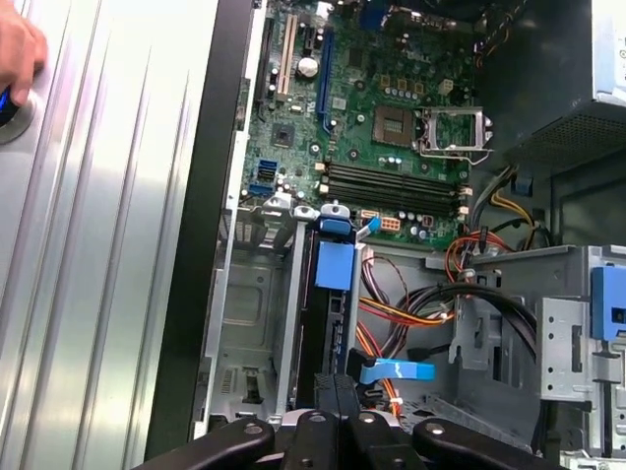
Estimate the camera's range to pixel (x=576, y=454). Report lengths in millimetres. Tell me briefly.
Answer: Maybe 226 millimeters.
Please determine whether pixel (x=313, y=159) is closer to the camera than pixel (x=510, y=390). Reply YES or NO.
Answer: NO
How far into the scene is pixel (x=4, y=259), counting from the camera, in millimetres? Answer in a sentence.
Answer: That's 334 millimeters.
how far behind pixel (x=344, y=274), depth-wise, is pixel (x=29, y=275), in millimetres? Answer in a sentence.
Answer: It's 112 millimeters farther away.
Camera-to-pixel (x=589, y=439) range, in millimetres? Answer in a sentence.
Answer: The depth is 232 millimeters.
